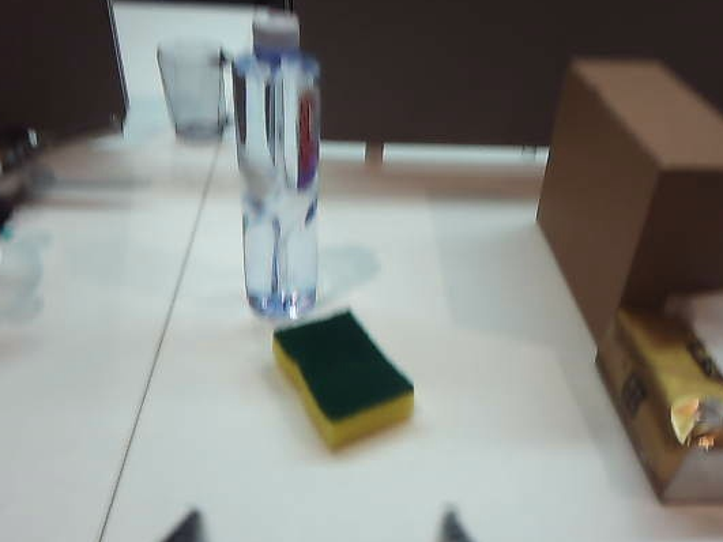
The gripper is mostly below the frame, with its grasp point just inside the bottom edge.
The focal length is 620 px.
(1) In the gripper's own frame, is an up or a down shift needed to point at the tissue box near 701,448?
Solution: It's down in the gripper's frame.
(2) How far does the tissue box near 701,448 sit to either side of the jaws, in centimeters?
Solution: It's 20.5 cm to the right.
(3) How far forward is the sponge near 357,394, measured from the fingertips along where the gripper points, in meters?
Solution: 0.281 m more.
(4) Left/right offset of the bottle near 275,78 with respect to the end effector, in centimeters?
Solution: 6.7 cm to the left, roughly.
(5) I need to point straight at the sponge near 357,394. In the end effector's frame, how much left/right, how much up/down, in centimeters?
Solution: Move 1.1 cm to the left and 19.8 cm down.
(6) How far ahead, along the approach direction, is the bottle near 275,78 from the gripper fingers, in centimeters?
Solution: About 37.2 cm, forward only.
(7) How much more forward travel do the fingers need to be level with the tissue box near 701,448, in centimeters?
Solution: 22.6 cm more.
